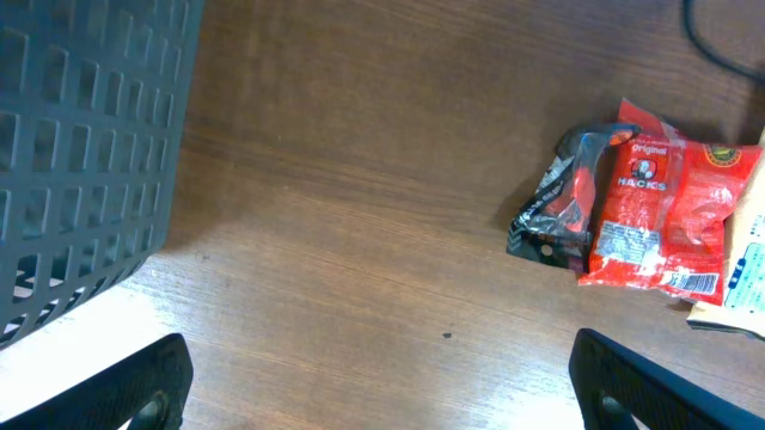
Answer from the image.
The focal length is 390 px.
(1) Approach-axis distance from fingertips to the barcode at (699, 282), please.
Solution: 19.4 centimeters
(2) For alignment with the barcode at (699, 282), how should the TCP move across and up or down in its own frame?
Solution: right 26.5 centimeters; down 12.0 centimeters
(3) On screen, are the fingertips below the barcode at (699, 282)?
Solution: yes
